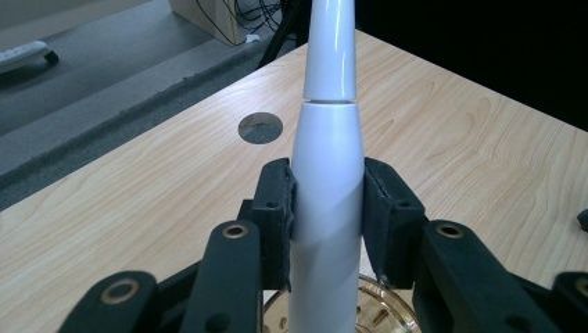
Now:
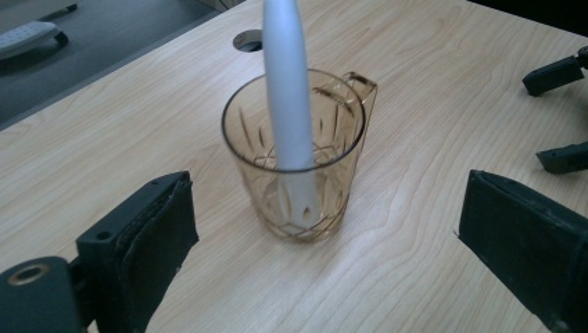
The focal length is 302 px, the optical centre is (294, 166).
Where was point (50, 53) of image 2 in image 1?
[38, 72]
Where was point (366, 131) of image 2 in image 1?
hidden
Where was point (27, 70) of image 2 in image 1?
[10, 89]
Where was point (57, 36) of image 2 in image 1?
[47, 56]
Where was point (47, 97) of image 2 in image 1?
[30, 121]
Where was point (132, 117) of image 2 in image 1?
[114, 230]
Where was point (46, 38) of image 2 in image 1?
[35, 57]
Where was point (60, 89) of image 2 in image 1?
[44, 112]
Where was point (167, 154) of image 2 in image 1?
hidden
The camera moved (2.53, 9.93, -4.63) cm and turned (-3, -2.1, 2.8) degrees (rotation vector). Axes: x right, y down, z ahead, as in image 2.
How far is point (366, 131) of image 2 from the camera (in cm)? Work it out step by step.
Match in image 1: hidden, so can't triangulate
Depth ≈ 27.8 cm
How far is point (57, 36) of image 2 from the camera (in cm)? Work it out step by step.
Match in image 1: (47, 56)
Lens distortion: small
Corrected for the turn = (47, 56) rotated by (3, 2.1, -2.8) degrees = (55, 53)
Disparity in y = 53 − 36 = 17 px
Pixels from centre = 53 − 166 = -113 px
Depth = (focal length × move down − pixels from centre × move ahead) ÷ disparity = (302 × 9.93 − (-113) × (-4.63)) ÷ 17 = (2998.86 − 523.19) ÷ 17 = 2475.67 ÷ 17 = 145.6 cm
